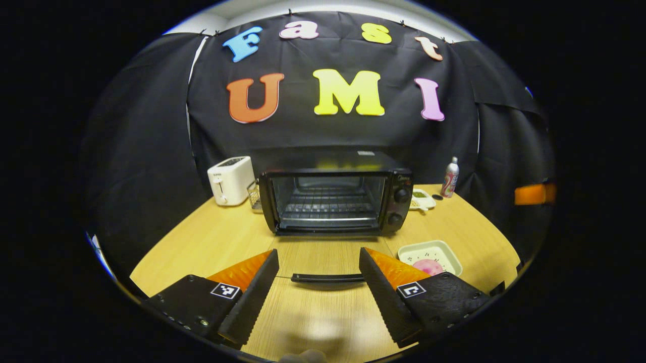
Prompt: Please estimate how far pixel [388, 165] lies from pixel [278, 284]. [millimetres]
Response: 361 mm

Prompt: At what distance from the camera does pixel [244, 238] appear? [millimetres]
Response: 366 mm

Prompt: Depth of pixel [408, 290] from the viewer? [millimetres]
Response: 61 mm

